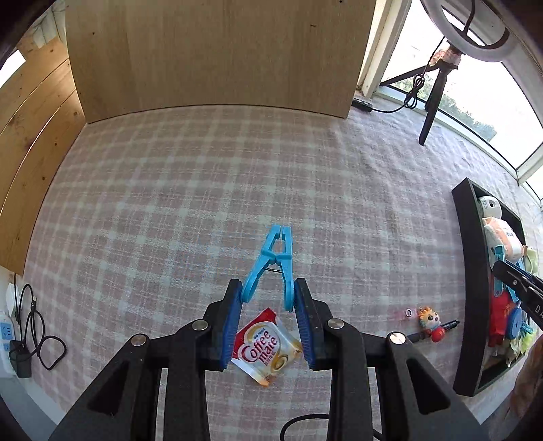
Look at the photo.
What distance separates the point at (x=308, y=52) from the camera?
8.3 in
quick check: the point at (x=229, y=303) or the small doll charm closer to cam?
the point at (x=229, y=303)
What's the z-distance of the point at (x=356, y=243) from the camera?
7.7 in
